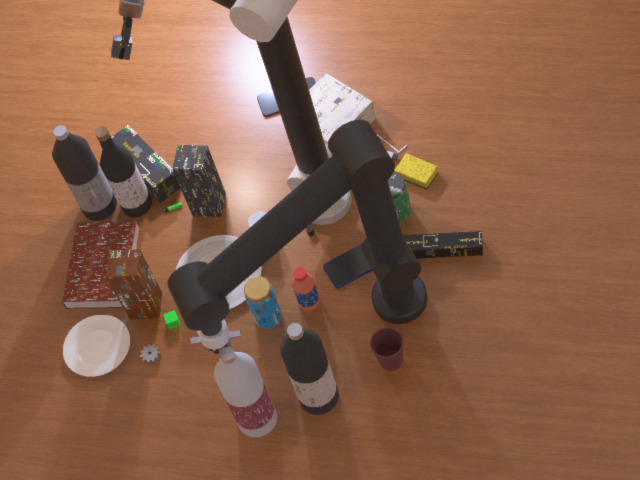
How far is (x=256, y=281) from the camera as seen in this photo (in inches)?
119.57

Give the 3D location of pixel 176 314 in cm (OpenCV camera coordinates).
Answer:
(-32.7, 17.0, 316.5)

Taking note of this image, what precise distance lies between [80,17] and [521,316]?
1.487 meters

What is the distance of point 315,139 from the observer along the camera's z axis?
3.023 m

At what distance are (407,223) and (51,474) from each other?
0.979 meters

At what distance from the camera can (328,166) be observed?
8.578 feet

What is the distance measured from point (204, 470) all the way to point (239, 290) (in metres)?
0.437

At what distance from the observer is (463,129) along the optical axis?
10.923 feet

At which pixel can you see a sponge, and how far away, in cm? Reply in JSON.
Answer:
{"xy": [417, 171], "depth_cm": 325.3}

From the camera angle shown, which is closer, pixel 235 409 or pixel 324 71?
pixel 235 409

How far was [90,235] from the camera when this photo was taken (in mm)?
3295

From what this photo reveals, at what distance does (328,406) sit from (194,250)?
0.533 m

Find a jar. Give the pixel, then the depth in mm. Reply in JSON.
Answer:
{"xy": [262, 302], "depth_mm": 3027}

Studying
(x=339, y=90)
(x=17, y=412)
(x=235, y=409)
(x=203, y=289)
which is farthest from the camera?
(x=339, y=90)

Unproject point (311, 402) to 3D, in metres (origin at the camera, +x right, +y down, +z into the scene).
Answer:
(-0.018, 0.345, 2.943)

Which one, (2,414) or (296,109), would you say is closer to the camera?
(296,109)

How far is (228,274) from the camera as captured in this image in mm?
2691

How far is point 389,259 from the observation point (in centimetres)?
288.8

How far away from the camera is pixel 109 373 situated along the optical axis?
123.19 inches
